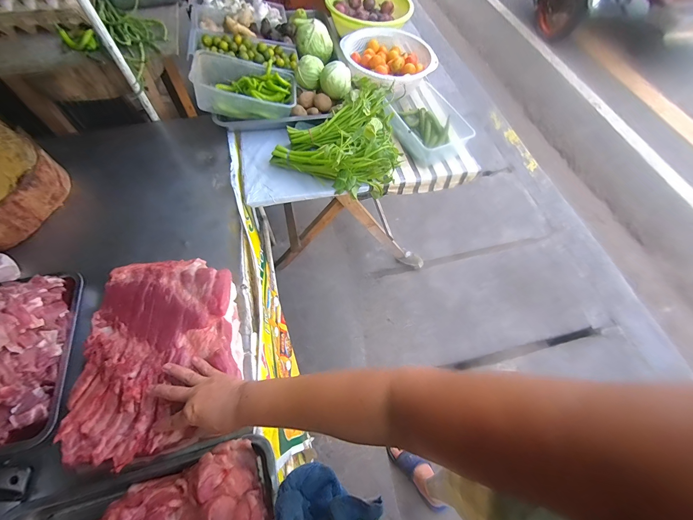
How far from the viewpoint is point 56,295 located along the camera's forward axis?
556 millimetres

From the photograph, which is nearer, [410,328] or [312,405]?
[312,405]

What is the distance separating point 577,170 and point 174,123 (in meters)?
2.31

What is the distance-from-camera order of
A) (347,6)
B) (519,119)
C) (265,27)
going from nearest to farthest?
(265,27) < (347,6) < (519,119)

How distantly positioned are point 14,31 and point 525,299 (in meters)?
1.99

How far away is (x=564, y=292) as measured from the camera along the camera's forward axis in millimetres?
1460

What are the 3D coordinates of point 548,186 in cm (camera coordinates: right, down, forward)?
(122.0, -44.3, 181.4)

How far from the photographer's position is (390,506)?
1065mm

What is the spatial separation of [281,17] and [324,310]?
1.10 m

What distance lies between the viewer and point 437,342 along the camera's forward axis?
52.82 inches

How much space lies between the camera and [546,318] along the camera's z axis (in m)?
1.42

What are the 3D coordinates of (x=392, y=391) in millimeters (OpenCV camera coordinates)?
(48, 137, 312)

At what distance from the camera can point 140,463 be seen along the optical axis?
46.5 centimetres

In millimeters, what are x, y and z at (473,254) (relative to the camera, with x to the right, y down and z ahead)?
(665, -28, 1572)

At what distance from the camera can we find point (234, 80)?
0.82m

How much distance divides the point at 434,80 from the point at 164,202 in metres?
2.26

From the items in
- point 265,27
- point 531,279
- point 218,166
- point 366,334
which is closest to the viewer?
point 218,166

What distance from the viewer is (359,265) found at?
152.1 cm

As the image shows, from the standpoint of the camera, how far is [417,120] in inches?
34.01

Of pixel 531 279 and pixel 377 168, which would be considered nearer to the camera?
pixel 377 168

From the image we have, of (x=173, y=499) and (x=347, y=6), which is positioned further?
(x=347, y=6)

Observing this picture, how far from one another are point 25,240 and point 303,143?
659mm

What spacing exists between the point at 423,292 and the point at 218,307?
43.60 inches
